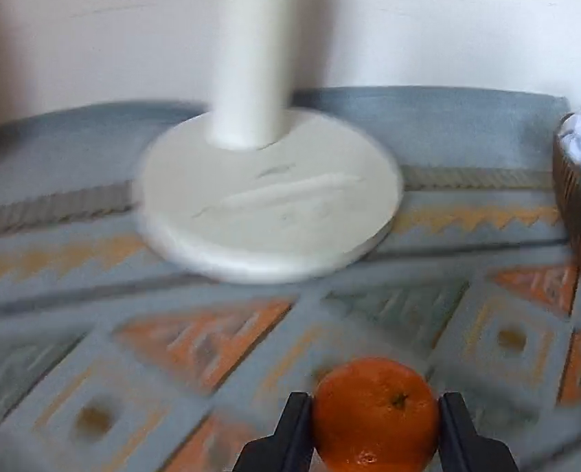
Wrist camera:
### Tell which is farther away: the patterned counter near (x=33, y=331) or the spot at (x=186, y=15).
the spot at (x=186, y=15)

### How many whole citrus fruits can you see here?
Just one

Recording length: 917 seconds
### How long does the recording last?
917 seconds

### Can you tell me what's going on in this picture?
A dark two-fingered gripper is around a small orange fruit on a surface with a geometric pattern, with a round white base and post standing behind it.

### Compute the norm of the vector from the spot at (x=93, y=9) to the patterned counter near (x=33, y=331).
8.2 in

### What's the straight distance from the spot at (x=514, y=12) over to the spot at (x=78, y=3)?
13.4 in

### distance camera the spot at (x=110, y=68)
10.7 in

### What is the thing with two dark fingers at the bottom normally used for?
It is used for grasping and picking up objects.

